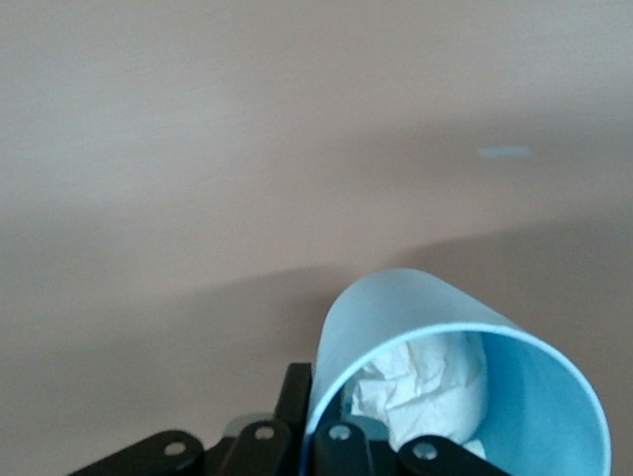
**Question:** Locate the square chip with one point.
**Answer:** No square chip in this image.

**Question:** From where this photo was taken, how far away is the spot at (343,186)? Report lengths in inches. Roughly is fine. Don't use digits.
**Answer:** Nine inches.

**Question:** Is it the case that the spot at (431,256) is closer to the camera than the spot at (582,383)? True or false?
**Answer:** False.

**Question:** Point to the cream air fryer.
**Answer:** Not found.

